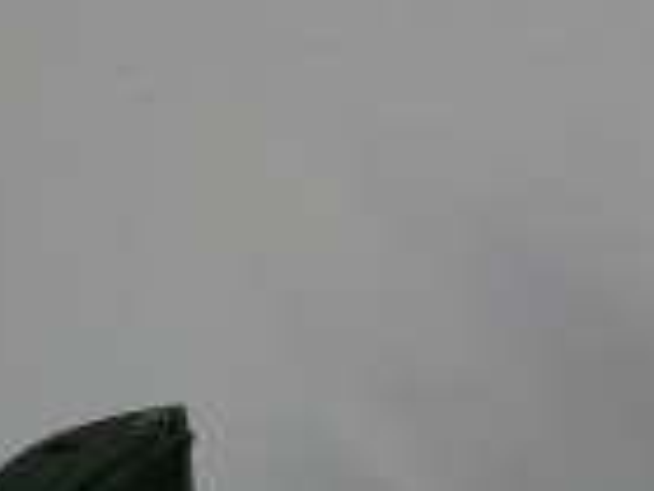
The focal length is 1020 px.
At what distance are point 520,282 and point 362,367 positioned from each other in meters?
0.028

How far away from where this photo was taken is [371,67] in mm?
199

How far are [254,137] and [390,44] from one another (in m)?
0.032

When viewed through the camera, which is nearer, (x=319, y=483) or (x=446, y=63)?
(x=319, y=483)

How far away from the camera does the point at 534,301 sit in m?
0.156

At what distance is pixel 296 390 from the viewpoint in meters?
0.156

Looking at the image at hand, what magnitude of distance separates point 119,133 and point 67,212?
0.019 metres

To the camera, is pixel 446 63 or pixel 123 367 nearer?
pixel 123 367

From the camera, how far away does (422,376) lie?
0.152 meters

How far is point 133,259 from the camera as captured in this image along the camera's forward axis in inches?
7.11

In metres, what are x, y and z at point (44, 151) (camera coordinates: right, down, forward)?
(-0.048, -0.016, 0.202)

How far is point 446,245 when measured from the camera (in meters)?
0.167

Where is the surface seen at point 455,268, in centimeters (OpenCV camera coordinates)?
(2.1, 0.4, 16.4)

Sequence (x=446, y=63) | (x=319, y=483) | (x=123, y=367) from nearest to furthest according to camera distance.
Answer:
1. (x=319, y=483)
2. (x=123, y=367)
3. (x=446, y=63)

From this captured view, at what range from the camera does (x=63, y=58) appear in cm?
21.9

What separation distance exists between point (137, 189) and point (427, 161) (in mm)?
50

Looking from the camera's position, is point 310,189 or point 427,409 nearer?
point 427,409

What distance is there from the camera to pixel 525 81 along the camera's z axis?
0.616ft

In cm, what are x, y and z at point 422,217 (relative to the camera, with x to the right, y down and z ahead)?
(1.6, -0.5, 17.2)

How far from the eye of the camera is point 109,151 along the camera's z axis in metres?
0.199

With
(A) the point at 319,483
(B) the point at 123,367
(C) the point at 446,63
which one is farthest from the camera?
(C) the point at 446,63

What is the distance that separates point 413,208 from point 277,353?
0.111 ft
